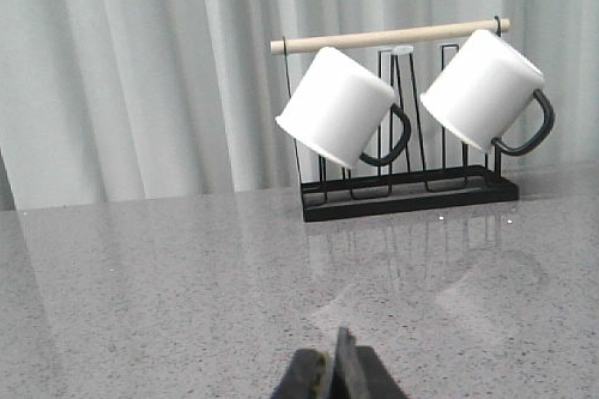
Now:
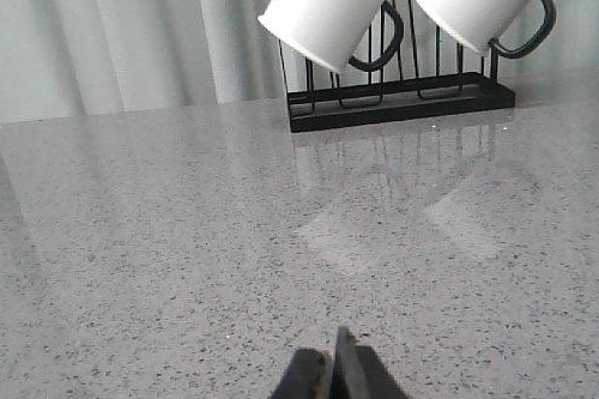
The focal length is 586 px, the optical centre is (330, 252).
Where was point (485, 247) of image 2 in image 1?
[494, 343]
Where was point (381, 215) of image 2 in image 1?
[392, 307]
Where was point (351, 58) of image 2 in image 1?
[362, 154]
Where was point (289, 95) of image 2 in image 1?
[302, 185]
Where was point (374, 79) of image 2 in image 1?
[383, 173]
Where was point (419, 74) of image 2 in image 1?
[426, 167]
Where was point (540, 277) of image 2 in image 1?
[549, 375]
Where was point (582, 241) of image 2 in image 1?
[588, 339]
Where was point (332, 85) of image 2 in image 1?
[343, 178]
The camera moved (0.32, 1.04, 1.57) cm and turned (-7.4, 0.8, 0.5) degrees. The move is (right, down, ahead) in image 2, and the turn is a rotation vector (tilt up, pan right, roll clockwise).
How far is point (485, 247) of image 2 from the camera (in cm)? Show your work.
In image 1: (494, 343)
Lens distortion: small
Without the rotation = (494, 343) rotated by (7.4, -0.8, -0.5) degrees = (484, 265)
Disparity in y = 265 − 247 = 18 px
Pixels from centre = 265 − 252 = 13 px
Depth = (focal length × move down − pixels from centre × move ahead) ÷ disparity = (586 × 1.04 − 13 × 1.57) ÷ 18 = (609.44 − 20.41) ÷ 18 = 589.03 ÷ 18 = 32.7 cm
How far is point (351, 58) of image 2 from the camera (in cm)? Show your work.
In image 1: (362, 154)
Lens distortion: small
Without the rotation = (362, 154) rotated by (7.4, -0.8, -0.5) degrees = (353, 74)
Disparity in y = 74 − 58 = 16 px
Pixels from centre = 74 − 252 = -178 px
Depth = (focal length × move down − pixels from centre × move ahead) ÷ disparity = (586 × 1.04 − (-178) × 1.57) ÷ 16 = (609.44 − (-279.46)) ÷ 16 = 888.9 ÷ 16 = 55.6 cm
